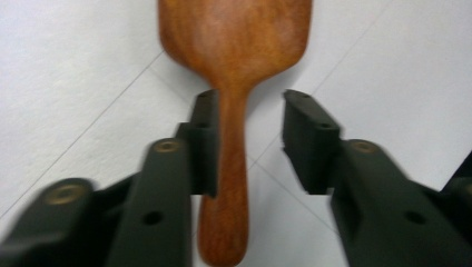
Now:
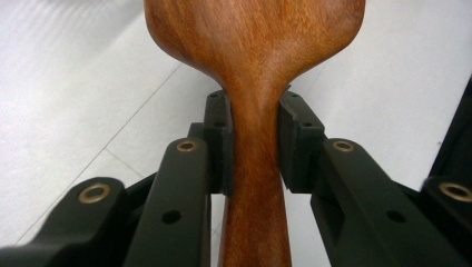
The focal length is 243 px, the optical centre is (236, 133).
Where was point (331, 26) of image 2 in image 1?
moved
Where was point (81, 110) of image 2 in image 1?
[122, 24]
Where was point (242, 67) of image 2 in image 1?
moved
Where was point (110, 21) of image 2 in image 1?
out of view
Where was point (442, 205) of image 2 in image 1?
on the gripper
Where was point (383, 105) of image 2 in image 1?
[451, 51]
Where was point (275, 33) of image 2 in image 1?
moved
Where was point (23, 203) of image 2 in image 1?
[69, 114]
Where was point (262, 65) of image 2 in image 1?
moved
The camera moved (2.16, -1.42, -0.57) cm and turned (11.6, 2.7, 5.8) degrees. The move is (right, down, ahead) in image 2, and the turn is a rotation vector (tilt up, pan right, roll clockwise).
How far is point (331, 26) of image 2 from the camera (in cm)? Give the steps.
Same point in image 1: it moved, so can't triangulate
Estimated depth ~ 8.7 cm
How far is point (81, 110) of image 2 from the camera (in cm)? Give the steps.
Same point in image 1: (122, 24)
Lens distortion: small
Without the rotation = (122, 24) rotated by (-11.6, -2.7, -5.8) degrees = (108, 89)
Disparity in x = 108 - 81 = 27 px
Pixels from centre = 108 - 236 = -128 px
Depth = (focal length * move right - pixels from centre * move ahead) / disparity = (243 * 2.16 - (-128) * (-0.57)) / 27 = (524.88 - 72.96) / 27 = 451.92 / 27 = 16.7 cm
